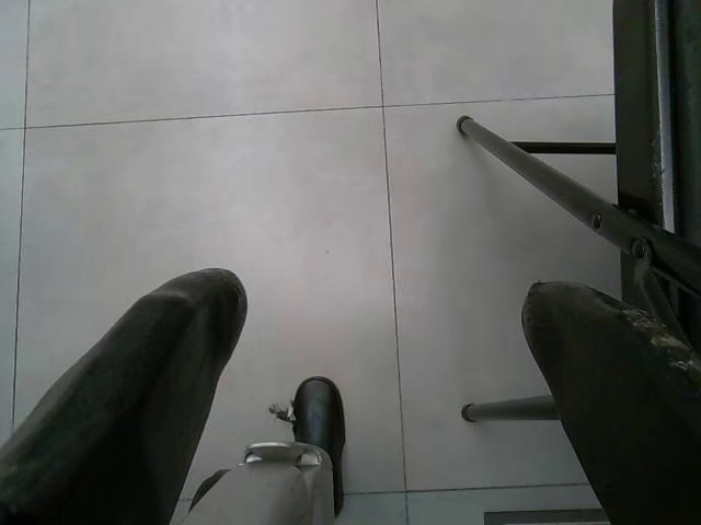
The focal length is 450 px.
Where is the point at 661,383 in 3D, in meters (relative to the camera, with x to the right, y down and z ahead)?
(0.044, 0.018, 0.063)

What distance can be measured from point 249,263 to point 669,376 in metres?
0.627

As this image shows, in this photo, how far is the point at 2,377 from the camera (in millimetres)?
665

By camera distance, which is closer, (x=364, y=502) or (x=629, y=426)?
(x=629, y=426)

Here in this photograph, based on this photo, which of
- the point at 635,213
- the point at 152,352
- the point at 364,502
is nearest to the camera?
the point at 152,352

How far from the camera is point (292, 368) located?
64.4 cm

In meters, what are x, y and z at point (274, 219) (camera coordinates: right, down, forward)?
(-0.115, -0.057, 0.665)

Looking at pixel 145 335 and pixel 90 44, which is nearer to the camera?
pixel 145 335

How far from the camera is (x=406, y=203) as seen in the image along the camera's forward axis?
663 millimetres

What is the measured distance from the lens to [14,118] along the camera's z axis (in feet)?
2.280

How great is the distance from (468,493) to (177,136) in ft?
2.220

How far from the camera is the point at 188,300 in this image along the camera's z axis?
76mm

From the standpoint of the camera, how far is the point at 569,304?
85 millimetres

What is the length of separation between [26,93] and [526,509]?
0.973 metres

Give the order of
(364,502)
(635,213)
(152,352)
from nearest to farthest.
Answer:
(152,352) → (635,213) → (364,502)

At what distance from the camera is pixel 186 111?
683mm

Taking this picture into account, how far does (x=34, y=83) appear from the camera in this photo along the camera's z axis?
69.8 centimetres

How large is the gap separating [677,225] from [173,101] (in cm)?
66.6

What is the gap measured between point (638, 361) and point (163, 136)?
0.726m

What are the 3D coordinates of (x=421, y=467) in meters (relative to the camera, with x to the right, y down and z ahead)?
(0.099, 0.298, 0.626)

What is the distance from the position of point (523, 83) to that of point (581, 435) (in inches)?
27.73

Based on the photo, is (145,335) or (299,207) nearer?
(145,335)

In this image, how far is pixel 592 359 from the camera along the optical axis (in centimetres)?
7.8
